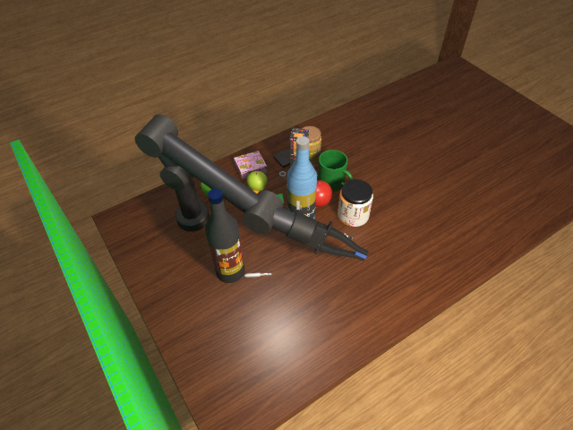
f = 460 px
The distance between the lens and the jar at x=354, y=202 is 121 centimeters.
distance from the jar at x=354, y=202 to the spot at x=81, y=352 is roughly 121 centimeters
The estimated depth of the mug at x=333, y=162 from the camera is 139 centimeters.
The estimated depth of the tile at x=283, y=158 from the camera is 145 centimeters.
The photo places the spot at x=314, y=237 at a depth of 107 centimeters.
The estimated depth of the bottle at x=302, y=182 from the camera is 113 centimeters.
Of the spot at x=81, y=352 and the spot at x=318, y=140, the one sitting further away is the spot at x=81, y=352.
